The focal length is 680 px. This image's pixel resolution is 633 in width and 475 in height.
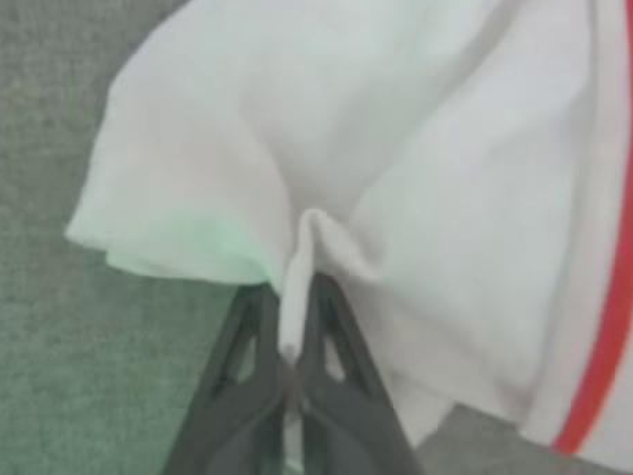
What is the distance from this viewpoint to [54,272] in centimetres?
13.2

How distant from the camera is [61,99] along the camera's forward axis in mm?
134

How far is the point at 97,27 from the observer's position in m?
0.136

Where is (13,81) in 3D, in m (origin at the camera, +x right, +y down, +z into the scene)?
(-0.062, -0.032, 0.134)

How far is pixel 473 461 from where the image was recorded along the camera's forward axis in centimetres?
13.4

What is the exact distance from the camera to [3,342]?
13.0 centimetres

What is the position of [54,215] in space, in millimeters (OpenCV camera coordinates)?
(-52, -4, 132)

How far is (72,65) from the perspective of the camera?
5.31 inches

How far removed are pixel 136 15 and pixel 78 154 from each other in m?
0.031

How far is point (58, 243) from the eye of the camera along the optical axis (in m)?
0.132

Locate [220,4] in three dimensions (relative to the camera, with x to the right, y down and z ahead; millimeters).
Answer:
(-16, -40, 113)

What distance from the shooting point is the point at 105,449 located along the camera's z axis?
0.427 ft

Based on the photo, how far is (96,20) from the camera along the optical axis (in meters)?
0.136
